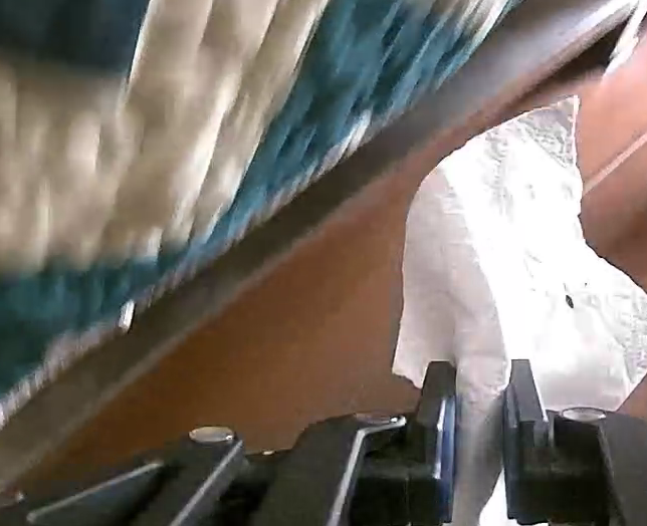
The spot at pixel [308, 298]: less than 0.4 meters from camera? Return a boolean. false
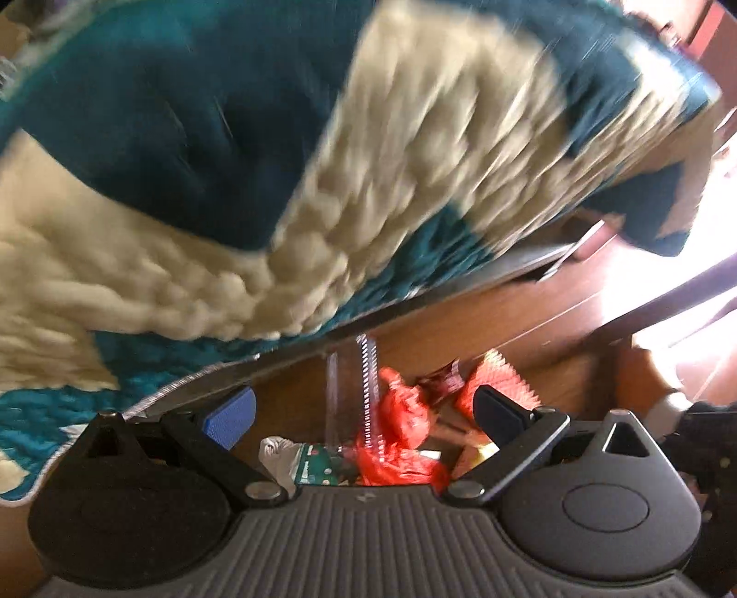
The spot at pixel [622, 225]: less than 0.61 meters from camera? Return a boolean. true
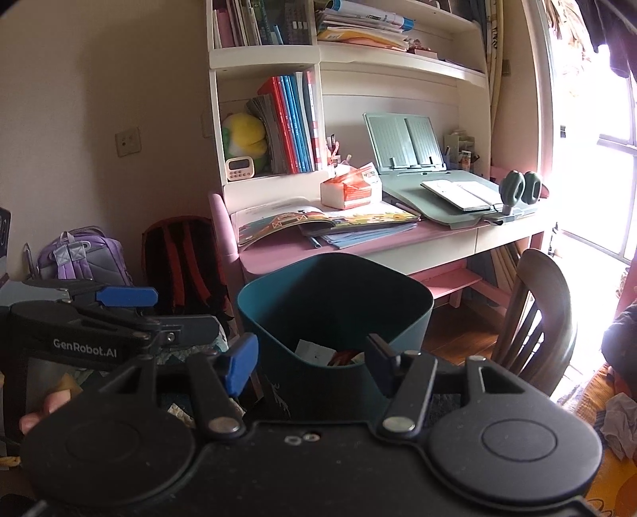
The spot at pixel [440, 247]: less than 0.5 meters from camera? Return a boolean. false
